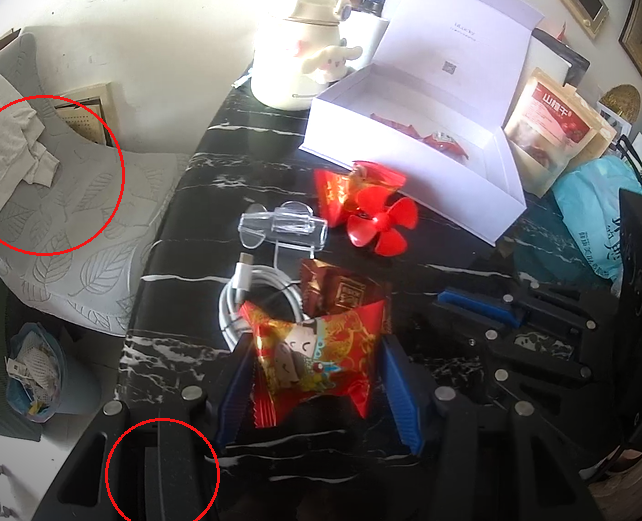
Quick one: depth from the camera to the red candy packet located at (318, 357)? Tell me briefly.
Its depth is about 10 cm.
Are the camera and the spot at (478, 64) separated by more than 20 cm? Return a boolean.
true
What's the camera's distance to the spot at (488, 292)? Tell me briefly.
Estimated at 22 cm.
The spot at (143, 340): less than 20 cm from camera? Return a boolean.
true
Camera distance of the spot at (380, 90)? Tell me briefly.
Approximately 38 cm.
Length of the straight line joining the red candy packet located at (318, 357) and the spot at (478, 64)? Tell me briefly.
Around 47 cm, point to point.
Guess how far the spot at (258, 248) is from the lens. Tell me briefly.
The camera is 19 cm from the spot at (258, 248).
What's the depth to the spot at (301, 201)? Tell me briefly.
That's 23 cm.
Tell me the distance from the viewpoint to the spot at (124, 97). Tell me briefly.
Close to 54 cm.
